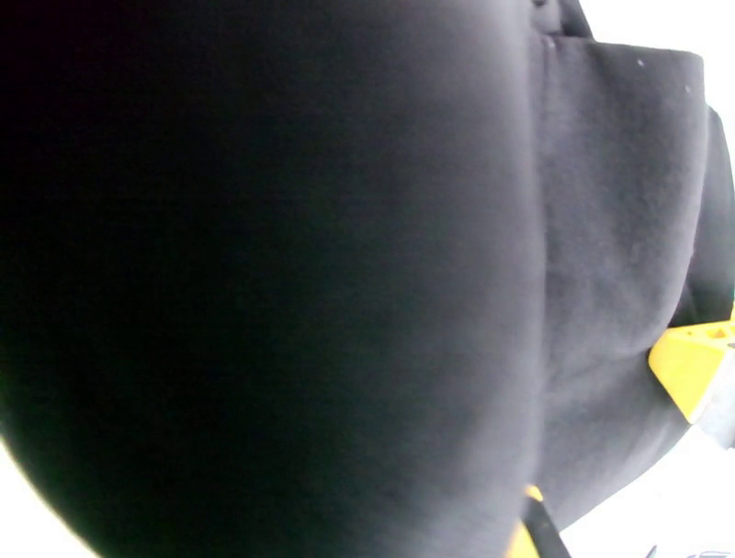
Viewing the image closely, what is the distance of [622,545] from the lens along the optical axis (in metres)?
0.343

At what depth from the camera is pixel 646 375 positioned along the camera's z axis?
0.134 m

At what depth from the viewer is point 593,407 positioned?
127 millimetres

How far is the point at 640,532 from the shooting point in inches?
14.83

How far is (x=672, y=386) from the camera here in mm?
120
